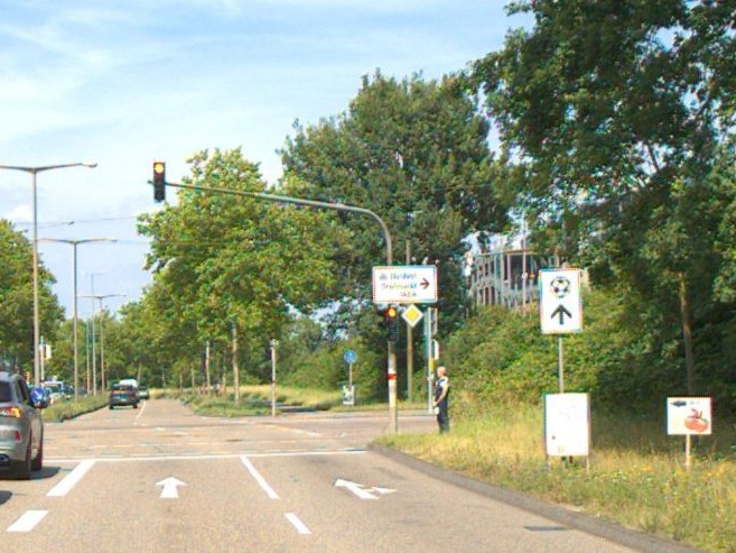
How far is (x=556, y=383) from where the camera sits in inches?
1603

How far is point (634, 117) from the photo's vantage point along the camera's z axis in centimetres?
2747

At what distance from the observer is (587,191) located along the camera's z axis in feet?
110

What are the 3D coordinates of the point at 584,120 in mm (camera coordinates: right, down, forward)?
(3452, -2367, 29605)

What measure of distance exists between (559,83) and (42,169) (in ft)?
160

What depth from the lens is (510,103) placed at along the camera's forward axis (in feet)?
98.1

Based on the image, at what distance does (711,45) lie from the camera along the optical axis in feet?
87.7

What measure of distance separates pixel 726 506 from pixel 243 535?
4705 millimetres

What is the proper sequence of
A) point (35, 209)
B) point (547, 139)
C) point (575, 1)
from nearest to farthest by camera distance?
1. point (575, 1)
2. point (547, 139)
3. point (35, 209)

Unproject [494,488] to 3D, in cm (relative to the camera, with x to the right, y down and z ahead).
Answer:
(176, 281, 2535)

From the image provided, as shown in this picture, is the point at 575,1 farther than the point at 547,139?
No

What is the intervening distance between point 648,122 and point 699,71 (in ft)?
3.96

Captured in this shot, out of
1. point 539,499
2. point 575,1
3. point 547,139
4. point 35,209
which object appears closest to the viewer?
point 539,499

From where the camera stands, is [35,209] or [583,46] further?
[35,209]

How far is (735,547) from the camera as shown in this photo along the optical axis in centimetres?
1517

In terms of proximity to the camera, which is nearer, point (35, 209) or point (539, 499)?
point (539, 499)

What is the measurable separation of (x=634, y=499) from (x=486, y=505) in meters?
3.63

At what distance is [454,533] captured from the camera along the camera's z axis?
738 inches

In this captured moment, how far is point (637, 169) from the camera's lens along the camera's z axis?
1259 inches

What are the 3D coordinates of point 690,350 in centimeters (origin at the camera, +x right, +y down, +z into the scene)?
(550, 123, 3159)

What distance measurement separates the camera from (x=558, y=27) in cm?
2780

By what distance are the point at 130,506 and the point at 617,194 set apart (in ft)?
36.7

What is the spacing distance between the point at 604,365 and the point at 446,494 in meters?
13.7
